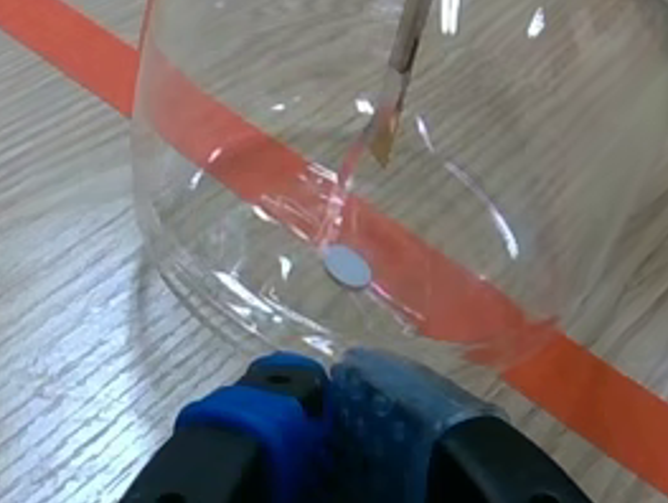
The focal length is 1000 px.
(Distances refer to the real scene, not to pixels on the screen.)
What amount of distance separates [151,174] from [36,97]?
5.5 centimetres

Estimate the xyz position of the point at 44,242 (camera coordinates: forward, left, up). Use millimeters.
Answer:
(206, 61, 2)

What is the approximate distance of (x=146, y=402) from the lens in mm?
183

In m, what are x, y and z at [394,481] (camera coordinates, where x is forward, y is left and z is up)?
(0.127, -0.008, -0.030)

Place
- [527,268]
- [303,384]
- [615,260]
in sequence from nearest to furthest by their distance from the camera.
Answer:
[303,384] < [527,268] < [615,260]

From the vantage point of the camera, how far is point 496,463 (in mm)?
114

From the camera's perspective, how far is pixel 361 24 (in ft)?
0.497

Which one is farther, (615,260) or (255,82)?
(615,260)

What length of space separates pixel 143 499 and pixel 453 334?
95 millimetres

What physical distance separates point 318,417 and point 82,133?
11.8 cm

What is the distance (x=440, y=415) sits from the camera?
0.123 meters

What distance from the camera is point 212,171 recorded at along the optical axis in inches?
7.46

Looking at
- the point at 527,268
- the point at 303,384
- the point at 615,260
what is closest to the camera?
the point at 303,384

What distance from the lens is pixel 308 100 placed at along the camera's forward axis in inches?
6.25

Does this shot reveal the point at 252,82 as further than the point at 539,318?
No

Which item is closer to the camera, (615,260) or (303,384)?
(303,384)

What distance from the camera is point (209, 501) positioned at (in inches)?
4.11

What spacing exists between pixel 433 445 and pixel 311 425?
0.076 ft

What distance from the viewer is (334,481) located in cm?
14.6

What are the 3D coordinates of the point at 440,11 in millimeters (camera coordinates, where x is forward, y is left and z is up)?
(150, -15, 34)

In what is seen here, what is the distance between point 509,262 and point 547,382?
0.115 ft

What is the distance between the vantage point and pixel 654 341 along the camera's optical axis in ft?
0.705

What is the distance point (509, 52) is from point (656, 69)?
0.029m
